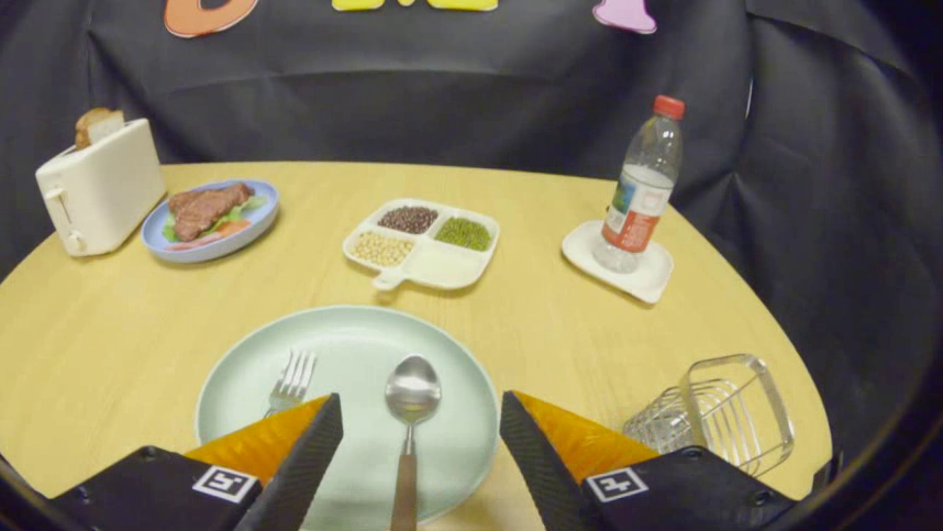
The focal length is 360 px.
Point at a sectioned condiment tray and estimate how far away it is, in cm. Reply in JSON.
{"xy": [443, 266], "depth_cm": 36.9}
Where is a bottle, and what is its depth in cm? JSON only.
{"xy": [657, 143], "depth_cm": 29.6}
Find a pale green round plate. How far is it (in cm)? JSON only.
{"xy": [359, 338], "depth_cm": 27.5}
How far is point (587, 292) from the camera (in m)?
0.352
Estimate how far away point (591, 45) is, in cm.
60.7
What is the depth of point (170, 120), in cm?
65.8
